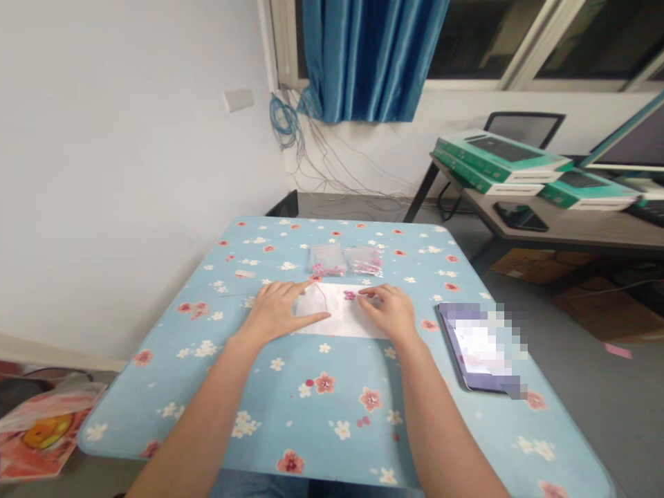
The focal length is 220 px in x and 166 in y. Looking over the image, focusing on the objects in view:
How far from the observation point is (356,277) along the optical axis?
0.46 meters

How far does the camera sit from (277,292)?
13.37 inches

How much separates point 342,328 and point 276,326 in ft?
0.40

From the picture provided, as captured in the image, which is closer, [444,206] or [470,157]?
[470,157]

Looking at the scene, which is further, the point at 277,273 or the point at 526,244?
the point at 526,244

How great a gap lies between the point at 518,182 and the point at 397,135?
140.2 cm

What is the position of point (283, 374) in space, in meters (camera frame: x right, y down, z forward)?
(-0.069, 0.239, 0.307)

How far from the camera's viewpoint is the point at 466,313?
421 millimetres

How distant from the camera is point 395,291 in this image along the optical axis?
0.38 meters

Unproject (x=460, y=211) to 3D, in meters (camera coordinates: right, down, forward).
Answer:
(0.896, -0.345, 1.638)

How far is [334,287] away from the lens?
0.43 m

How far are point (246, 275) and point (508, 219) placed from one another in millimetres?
631

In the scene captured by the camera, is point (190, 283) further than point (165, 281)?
No

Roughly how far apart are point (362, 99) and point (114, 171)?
60.99 inches

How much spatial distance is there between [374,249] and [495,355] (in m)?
0.31

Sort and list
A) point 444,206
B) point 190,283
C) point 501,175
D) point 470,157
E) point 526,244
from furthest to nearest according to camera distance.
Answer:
point 444,206 > point 470,157 > point 501,175 > point 526,244 > point 190,283

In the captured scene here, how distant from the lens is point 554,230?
21.06 inches

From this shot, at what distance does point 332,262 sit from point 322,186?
5.965 ft

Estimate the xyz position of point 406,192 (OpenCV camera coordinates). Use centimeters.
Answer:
(69.4, -70.6, 216.4)

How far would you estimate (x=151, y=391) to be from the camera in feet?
0.90

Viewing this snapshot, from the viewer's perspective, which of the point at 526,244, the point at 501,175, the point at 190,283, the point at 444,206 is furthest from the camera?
the point at 444,206

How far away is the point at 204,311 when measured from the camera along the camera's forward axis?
1.239 feet

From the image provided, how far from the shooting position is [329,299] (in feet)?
1.36
